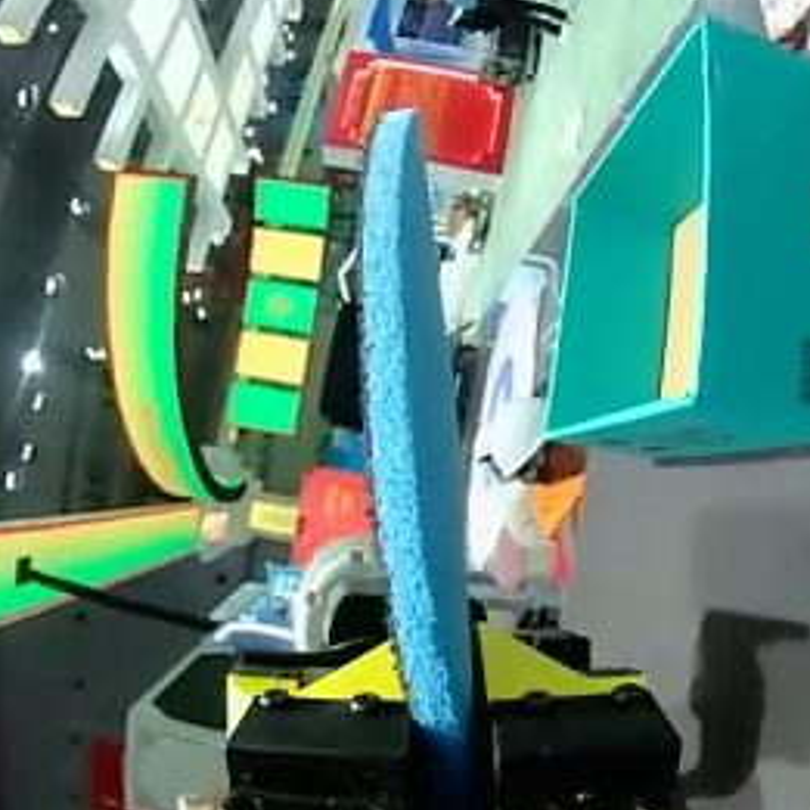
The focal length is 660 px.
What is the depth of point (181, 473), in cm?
831.4
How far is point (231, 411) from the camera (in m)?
8.493
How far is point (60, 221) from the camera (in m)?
6.514
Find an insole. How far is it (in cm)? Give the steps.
Location: (411, 454)
Endpoints: (396, 637), (473, 629)
Size in the image = √((473 − 396)² + (637 − 629)²) = 77 px
Actual size ≈ 1.1 cm
Depth = focal length × actual size / size in the image = 660 × 1.1 / 77 = 9.4 cm
